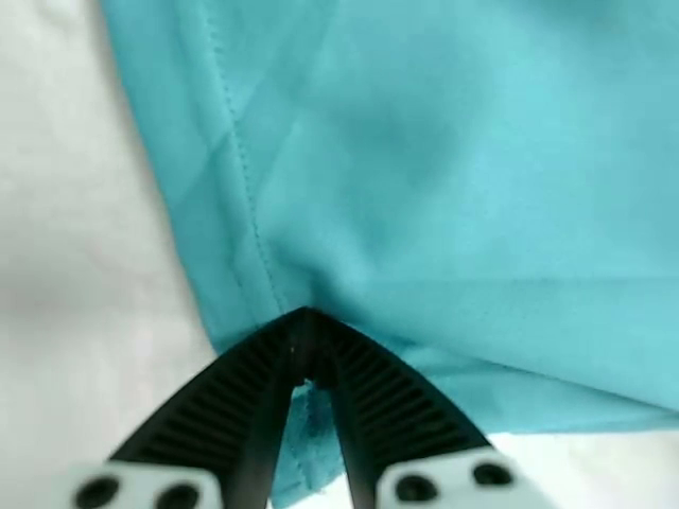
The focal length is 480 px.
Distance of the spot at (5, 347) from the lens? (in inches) 4.9
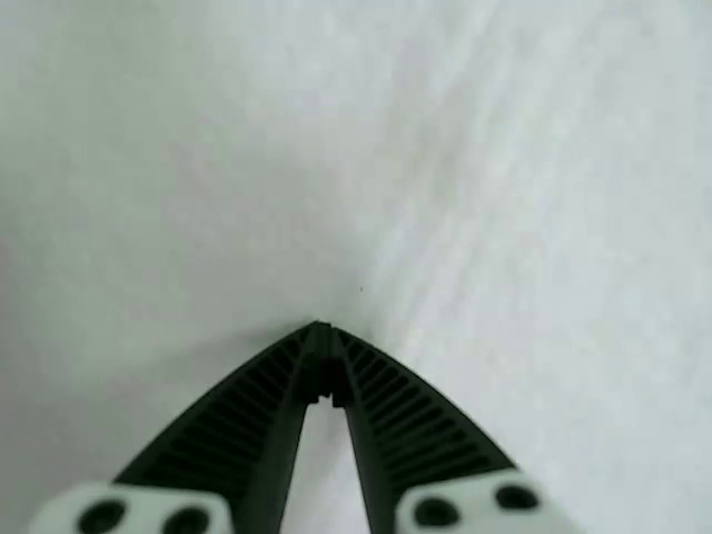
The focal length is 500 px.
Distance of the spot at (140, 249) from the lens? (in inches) 4.9
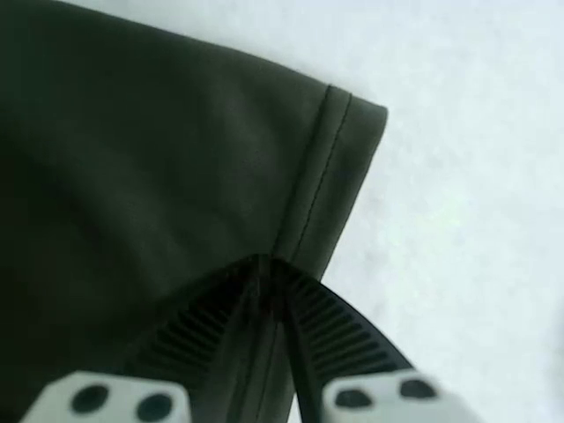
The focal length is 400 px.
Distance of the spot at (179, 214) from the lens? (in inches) 4.9
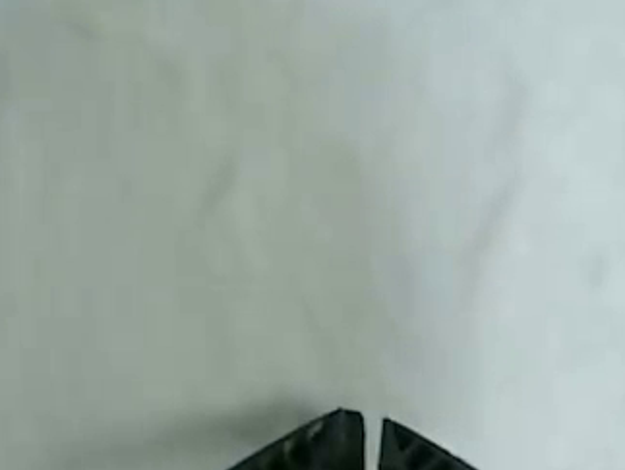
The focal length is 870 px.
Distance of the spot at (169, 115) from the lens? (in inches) 4.8
